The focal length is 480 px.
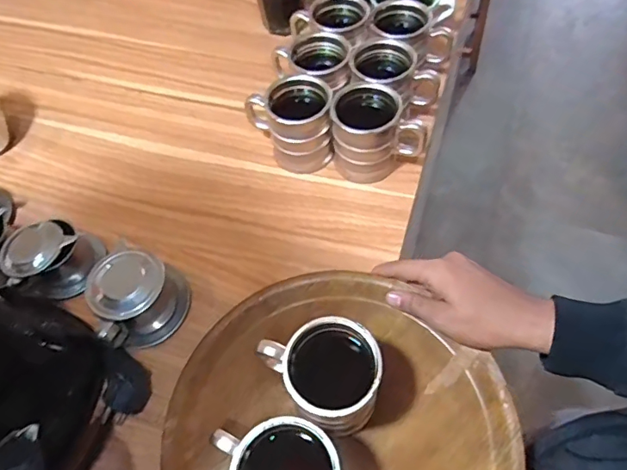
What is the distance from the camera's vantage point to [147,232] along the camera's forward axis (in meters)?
0.551

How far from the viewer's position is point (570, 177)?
187.4 cm

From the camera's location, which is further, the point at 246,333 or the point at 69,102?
the point at 69,102

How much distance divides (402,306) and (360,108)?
0.772 feet

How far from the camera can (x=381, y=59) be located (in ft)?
1.911

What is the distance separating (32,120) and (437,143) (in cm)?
145.8

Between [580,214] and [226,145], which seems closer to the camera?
[226,145]

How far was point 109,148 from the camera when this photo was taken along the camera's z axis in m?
0.626

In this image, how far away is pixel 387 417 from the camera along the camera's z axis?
0.431m

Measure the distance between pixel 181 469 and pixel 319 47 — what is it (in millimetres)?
474

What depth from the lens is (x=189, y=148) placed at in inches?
24.40

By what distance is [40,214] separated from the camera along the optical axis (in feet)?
1.901

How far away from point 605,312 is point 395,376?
0.604 ft

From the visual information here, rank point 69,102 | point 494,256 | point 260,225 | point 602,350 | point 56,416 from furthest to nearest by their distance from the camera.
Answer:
point 494,256, point 69,102, point 260,225, point 56,416, point 602,350

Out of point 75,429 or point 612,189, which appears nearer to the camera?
point 75,429

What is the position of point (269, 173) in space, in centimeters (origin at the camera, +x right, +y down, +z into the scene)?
(-5.4, -7.5, 58.7)

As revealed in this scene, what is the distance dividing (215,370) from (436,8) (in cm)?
54.6

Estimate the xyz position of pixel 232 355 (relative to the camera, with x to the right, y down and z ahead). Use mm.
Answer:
(-77, 115, 460)

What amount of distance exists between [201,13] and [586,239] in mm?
1433

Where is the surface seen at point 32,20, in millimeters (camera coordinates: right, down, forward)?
(-453, -346, 779)

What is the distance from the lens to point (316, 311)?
1.574 ft

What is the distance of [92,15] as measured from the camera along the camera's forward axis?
77.0cm

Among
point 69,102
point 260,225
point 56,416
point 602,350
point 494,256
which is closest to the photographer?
point 602,350
